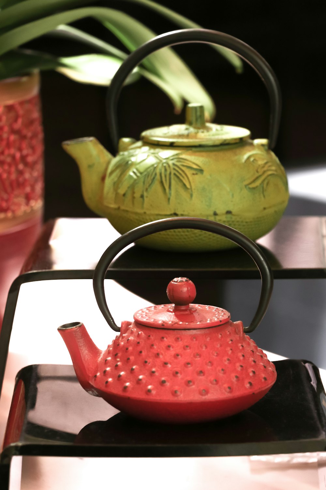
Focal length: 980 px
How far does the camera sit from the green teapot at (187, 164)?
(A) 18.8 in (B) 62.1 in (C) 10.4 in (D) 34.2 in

(D) 34.2 in

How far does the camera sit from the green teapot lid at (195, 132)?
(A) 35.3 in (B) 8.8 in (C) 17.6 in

(A) 35.3 in

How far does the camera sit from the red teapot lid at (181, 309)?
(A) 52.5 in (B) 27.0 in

(B) 27.0 in

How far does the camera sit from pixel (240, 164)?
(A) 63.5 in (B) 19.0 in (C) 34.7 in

(C) 34.7 in

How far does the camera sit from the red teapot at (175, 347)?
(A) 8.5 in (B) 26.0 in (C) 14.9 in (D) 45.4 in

(B) 26.0 in

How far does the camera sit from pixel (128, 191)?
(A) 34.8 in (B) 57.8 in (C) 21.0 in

(A) 34.8 in

